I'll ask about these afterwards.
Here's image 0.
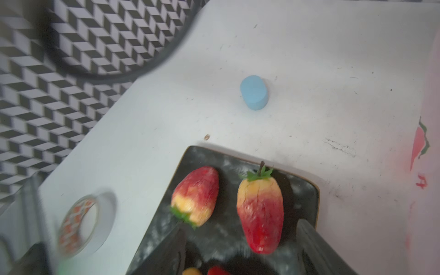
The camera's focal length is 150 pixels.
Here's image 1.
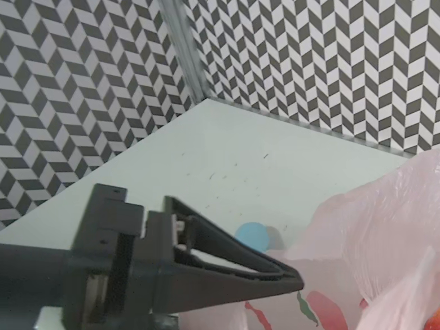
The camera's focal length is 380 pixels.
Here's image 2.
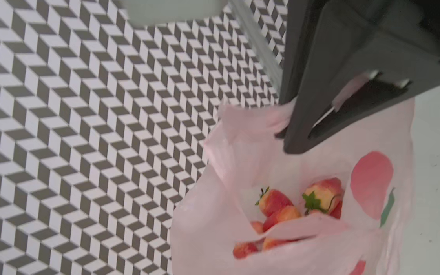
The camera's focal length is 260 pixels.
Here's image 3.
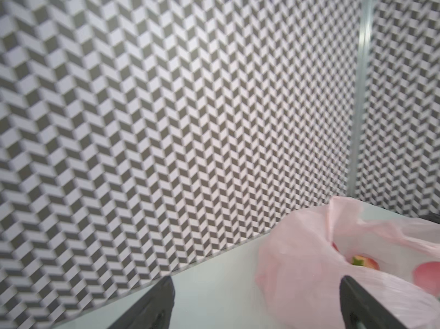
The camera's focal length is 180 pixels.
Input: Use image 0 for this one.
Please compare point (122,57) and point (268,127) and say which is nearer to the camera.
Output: point (268,127)
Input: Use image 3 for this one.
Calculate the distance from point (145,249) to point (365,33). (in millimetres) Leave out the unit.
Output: 989
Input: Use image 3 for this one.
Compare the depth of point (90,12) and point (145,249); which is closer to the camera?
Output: point (90,12)
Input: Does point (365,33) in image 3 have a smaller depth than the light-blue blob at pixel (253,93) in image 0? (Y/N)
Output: N
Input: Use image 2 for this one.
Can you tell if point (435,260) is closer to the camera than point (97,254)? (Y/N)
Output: Y
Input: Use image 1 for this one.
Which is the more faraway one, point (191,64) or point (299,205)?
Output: point (191,64)
